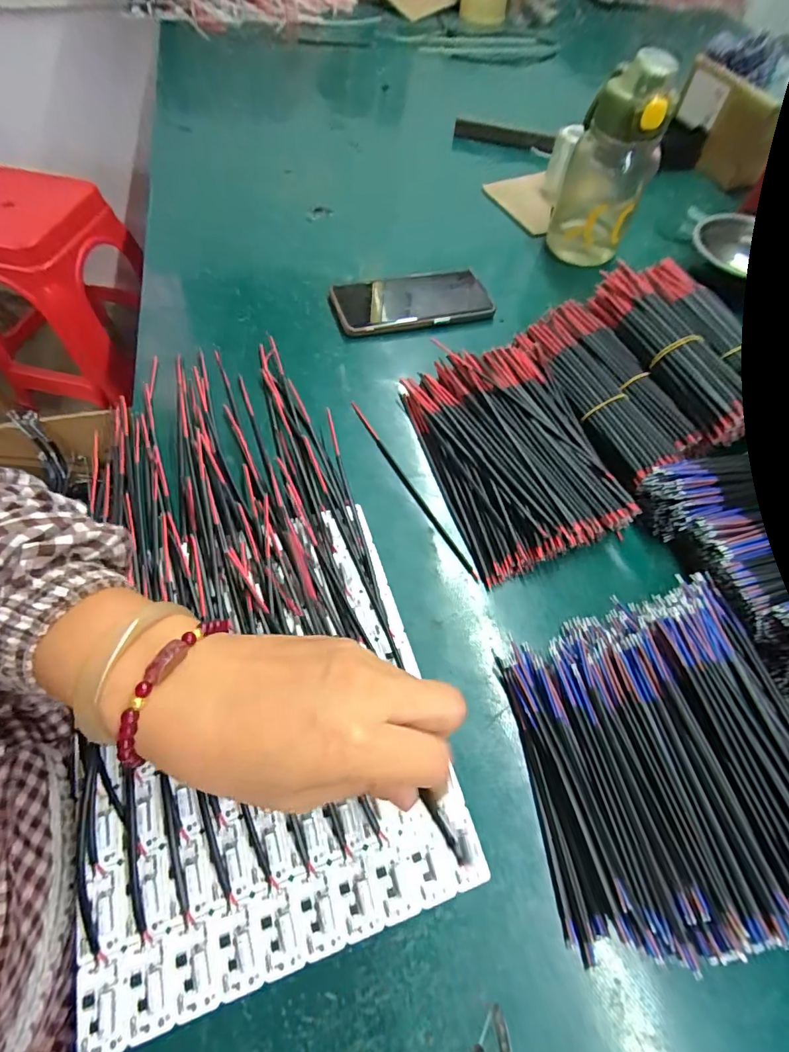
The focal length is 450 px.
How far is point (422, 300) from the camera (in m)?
0.472
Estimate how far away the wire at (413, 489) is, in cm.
36.6
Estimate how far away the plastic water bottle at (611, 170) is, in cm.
49.6
